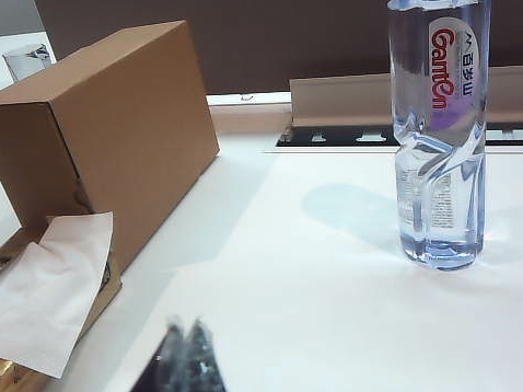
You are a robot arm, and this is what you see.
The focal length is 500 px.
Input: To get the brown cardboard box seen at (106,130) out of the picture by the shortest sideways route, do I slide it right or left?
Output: Left
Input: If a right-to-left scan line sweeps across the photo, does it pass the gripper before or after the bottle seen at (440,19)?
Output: After
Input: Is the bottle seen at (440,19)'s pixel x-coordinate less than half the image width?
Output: No
